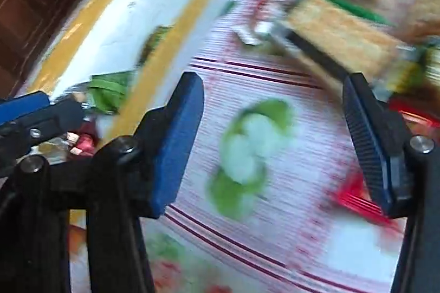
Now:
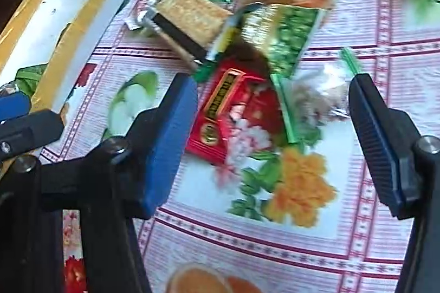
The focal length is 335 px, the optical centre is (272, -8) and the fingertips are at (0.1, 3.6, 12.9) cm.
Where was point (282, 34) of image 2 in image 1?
out of view
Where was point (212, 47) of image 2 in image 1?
[381, 84]
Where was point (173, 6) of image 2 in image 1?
[312, 22]
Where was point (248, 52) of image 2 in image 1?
[429, 94]
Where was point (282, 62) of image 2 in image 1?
out of view
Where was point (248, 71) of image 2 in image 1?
[426, 116]
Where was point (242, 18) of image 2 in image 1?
[425, 53]
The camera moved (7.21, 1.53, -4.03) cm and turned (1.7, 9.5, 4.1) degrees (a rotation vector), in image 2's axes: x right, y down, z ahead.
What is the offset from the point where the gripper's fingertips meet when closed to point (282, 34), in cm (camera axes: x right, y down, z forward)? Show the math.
In image 1: out of view, so can't triangulate
Estimated depth ≈ 19.5 cm
Right of the camera = (x - centre x) · depth / focal length = (282 - 272) · 19.5 / 335 = 0.6 cm
Down from the camera = (y - centre y) · depth / focal length = (34 - (-8)) · 19.5 / 335 = 2.4 cm
Offset = (right, down, depth) - fingertips = (0.6, 2.4, 19.5) - (0.1, 3.6, 12.9) = (0.5, -1.2, 6.6) cm
Would closing now pinch that exact spot? no
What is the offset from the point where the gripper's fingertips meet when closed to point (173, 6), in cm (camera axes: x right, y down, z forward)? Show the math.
In image 1: (312, 22)
Lens distortion: small
Corrected for the turn = (312, 22) rotated by (-1.7, -9.5, -4.1) degrees = (259, 31)
Disparity in x = 259 - 173 = 86 px
Pixels from centre = 259 - 272 = -13 px
Depth = (focal length · move right - pixels from centre · move ahead) / disparity = (335 · 7.21 - (-13) · (-4.03)) / 86 = (2415.35 - 52.39) / 86 = 2362.96 / 86 = 27.5 cm
Right of the camera ≈ -8.4 cm
Down from the camera ≈ 1.1 cm
Offset = (right, down, depth) - fingertips = (-8.4, 1.1, 27.5) - (0.1, 3.6, 12.9) = (-8.5, -2.5, 14.6) cm
Would closing now pinch that exact spot? no
